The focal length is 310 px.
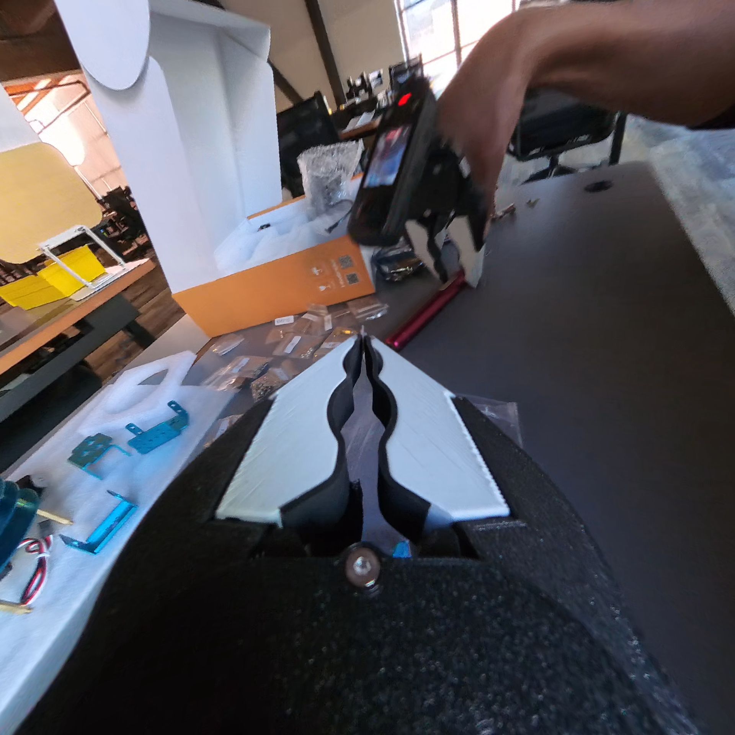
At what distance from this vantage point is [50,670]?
0.211 meters

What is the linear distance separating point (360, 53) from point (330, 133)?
4667mm

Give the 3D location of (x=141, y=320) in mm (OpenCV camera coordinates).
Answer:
(-2272, -475, 3100)

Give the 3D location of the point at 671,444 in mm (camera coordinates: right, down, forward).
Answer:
(186, 47, 189)

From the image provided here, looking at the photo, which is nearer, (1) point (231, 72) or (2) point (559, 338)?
(2) point (559, 338)

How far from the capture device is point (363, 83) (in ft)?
11.190

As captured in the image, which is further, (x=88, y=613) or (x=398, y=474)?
(x=88, y=613)

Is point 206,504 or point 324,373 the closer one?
point 206,504

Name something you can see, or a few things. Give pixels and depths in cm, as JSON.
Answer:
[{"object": "dark bench", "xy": [596, 358], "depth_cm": 24.8}, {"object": "open orange box", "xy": [274, 286], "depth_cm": 42.9}]

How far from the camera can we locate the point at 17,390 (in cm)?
87.3

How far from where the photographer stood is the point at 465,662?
4.2 cm

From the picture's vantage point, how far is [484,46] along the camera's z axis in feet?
0.789

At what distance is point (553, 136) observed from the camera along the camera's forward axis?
68.79 inches

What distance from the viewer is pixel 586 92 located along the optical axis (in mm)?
254

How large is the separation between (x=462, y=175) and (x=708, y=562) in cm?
28.9

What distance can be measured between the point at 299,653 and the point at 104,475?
40.8 centimetres

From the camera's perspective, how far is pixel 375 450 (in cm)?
25.2

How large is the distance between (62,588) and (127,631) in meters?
0.323
